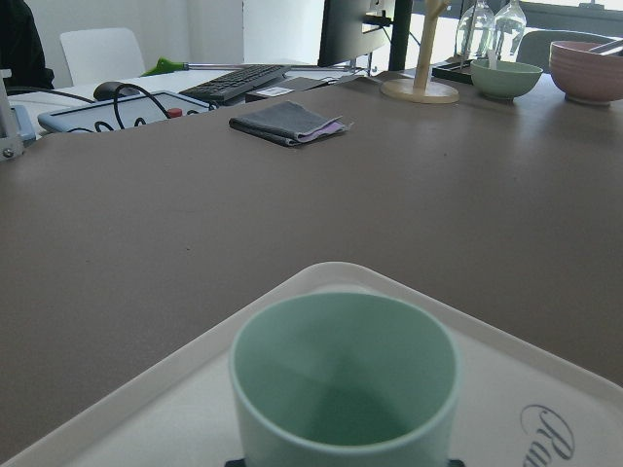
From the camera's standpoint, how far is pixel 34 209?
39.8cm

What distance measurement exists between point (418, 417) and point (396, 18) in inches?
42.16

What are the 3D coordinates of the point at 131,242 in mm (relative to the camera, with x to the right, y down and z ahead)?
(-144, 5, 362)

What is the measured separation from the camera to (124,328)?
0.278 metres

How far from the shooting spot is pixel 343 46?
3.130 ft

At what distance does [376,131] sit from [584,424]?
48.9 cm

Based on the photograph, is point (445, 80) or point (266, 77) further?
point (266, 77)

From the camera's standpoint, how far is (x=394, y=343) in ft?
0.517

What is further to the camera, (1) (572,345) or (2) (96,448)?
(1) (572,345)

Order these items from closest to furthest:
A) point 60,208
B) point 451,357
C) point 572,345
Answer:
1. point 451,357
2. point 572,345
3. point 60,208

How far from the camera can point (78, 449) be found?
0.671ft

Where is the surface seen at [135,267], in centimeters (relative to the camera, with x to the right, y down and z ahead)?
(-13.0, 2.3, 33.4)

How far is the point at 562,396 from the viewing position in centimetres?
24.7

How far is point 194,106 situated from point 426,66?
0.482 m

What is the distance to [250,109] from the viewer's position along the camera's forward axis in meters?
0.712

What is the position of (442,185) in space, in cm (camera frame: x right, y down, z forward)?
(14.3, -5.6, 49.7)

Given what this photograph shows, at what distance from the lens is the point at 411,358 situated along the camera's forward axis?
0.501ft

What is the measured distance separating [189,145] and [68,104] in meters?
0.629

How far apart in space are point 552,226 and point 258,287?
0.946 feet

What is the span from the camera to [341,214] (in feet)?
1.393

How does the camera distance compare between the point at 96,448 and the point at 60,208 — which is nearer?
the point at 96,448

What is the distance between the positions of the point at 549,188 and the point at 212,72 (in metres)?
1.167

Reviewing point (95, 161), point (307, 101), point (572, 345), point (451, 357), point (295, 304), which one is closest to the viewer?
point (451, 357)
